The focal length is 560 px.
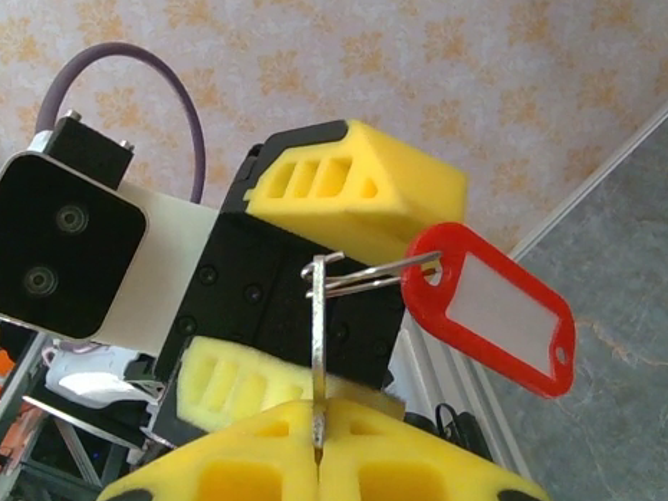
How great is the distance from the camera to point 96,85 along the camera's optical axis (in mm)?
605

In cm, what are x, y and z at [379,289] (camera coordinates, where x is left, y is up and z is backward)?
(-1.5, -1.2, -18.1)

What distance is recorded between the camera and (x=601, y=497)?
1.477 feet

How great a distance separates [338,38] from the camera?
602mm

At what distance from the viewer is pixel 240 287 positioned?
0.172m

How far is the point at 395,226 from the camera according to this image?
118 mm

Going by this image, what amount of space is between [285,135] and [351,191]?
4.7cm

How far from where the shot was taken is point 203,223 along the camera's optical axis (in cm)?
17.7

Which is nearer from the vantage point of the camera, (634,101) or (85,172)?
(85,172)

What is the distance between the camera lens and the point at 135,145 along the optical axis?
2.114ft

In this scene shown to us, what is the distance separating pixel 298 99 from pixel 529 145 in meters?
0.290

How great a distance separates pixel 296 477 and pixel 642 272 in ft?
1.762

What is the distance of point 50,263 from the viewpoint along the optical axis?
15.3 cm

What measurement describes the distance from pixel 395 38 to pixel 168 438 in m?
0.559

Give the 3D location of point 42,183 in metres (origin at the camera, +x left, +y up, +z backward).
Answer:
(0.079, 0.018, -0.149)

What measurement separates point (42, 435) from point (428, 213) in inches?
149.45

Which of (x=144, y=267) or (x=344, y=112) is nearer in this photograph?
(x=144, y=267)

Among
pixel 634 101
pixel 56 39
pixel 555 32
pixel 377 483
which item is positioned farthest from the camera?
pixel 634 101

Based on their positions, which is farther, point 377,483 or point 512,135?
point 512,135

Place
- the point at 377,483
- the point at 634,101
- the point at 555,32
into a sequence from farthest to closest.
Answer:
1. the point at 634,101
2. the point at 555,32
3. the point at 377,483

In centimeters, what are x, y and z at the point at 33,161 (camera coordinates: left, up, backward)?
(8.0, 2.4, -14.7)

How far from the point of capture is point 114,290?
166 millimetres

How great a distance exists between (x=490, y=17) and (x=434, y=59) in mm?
74
